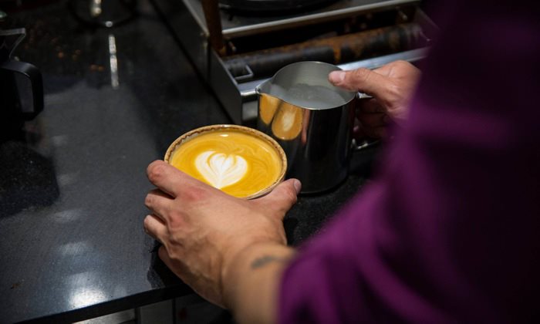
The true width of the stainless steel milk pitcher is 78 millimeters.
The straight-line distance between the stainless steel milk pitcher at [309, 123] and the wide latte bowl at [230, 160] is 75 millimeters.
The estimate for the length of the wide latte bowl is 103 millimeters.
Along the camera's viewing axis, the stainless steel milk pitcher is 874 millimeters out.
